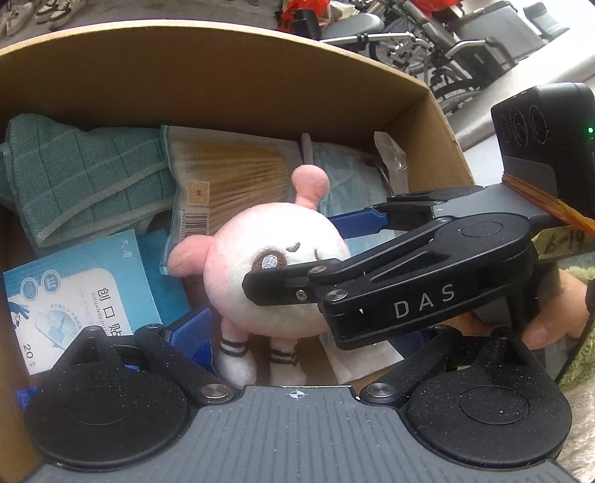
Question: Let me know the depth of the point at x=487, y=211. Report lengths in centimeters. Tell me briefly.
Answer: The point at x=487, y=211 lies at roughly 11.1 centimeters from the camera.

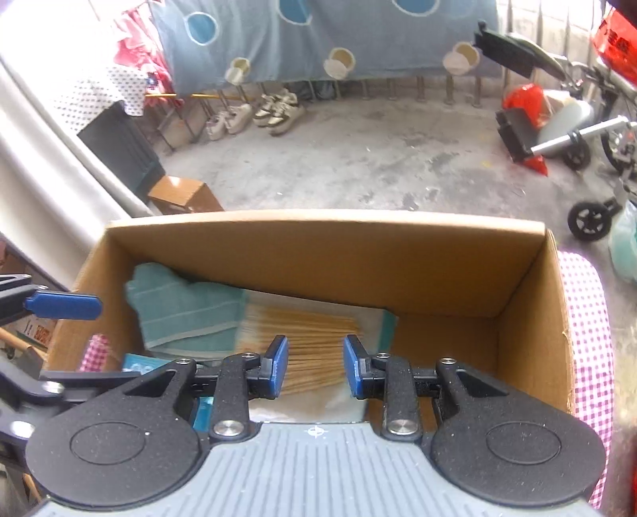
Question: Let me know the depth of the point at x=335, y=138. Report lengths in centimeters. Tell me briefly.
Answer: The point at x=335, y=138 lies at roughly 121.0 centimeters from the camera.

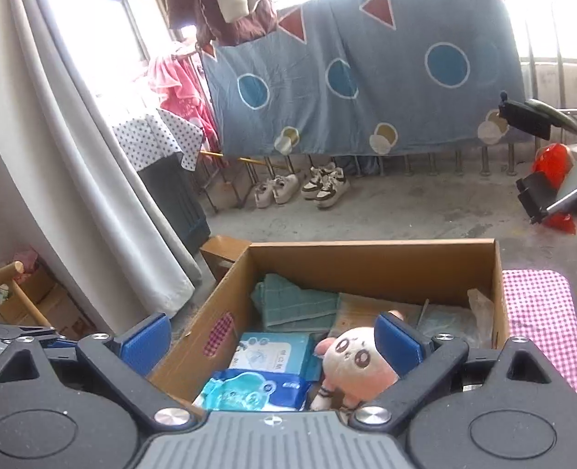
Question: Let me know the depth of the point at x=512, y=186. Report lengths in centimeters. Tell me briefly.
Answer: The point at x=512, y=186 lies at roughly 139.8 centimeters from the camera.

